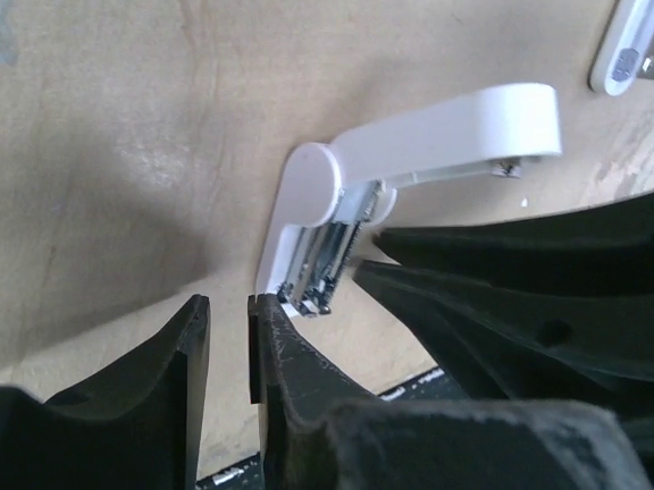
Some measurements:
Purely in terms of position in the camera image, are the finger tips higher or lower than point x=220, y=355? higher
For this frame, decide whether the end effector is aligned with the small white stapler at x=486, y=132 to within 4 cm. no
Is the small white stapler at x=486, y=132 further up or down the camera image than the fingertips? up
